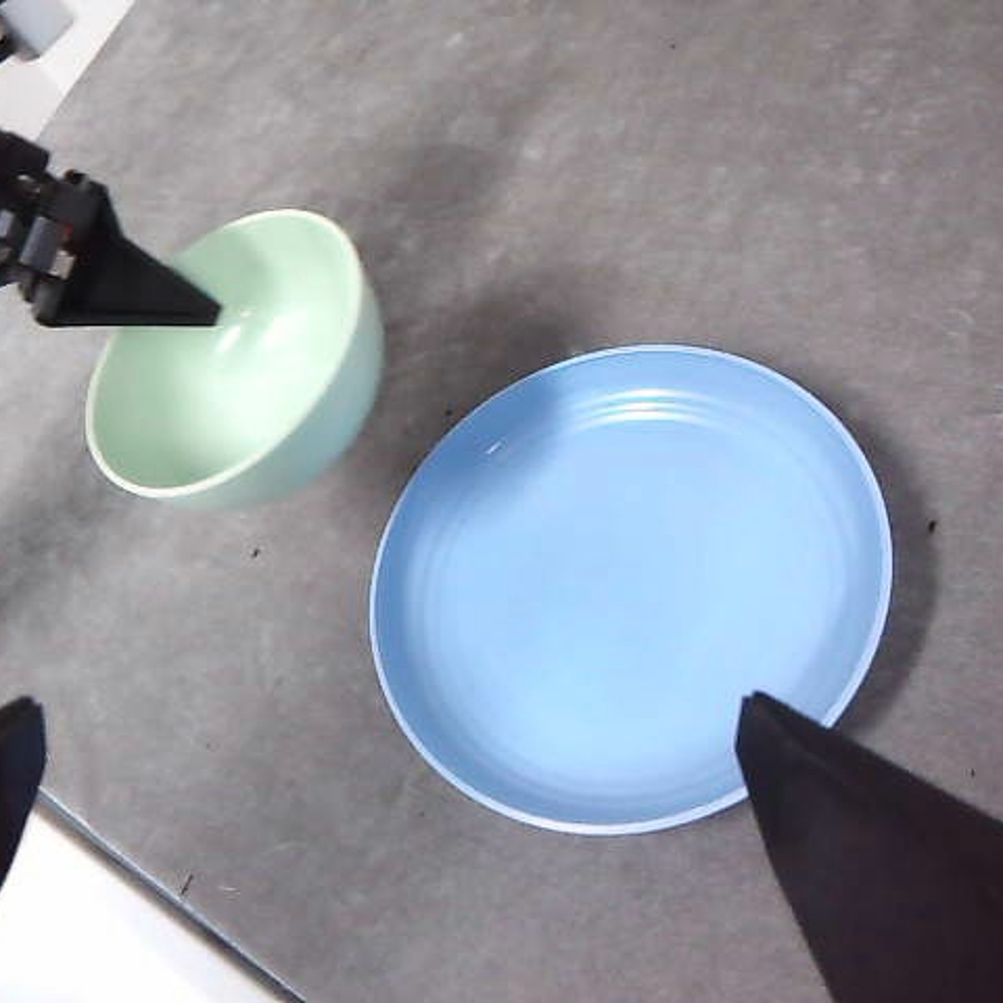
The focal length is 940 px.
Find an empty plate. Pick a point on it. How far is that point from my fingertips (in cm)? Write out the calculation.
Where the fingertips would meet: at (398, 725), depth ≈ 12.3 cm
Empty plate: at (636, 588), depth ≈ 36.9 cm
Forward = object depth − fingertip depth = 36.9 − 12.3 = 24.6 cm
Right of the fingertips ≈ 9.5 cm
Down from the fingertips ≈ 0.5 cm
Total distance = √(forward² + right² + down²) = √(24.6² + 9.5² + 0.5²) = 26.4 cm
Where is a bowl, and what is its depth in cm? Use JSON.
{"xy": [239, 366], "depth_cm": 43.9}
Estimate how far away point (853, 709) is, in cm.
32.0
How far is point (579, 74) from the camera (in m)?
0.534
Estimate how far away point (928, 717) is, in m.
0.308
